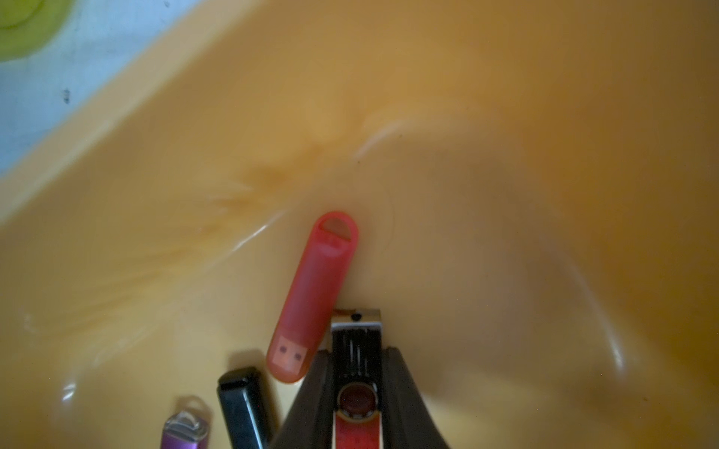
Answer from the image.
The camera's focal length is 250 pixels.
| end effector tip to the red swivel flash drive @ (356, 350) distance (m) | 0.015 |
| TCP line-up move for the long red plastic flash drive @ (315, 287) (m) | 0.015 left / 0.027 up |
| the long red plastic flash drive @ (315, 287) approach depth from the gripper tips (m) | 0.009 |
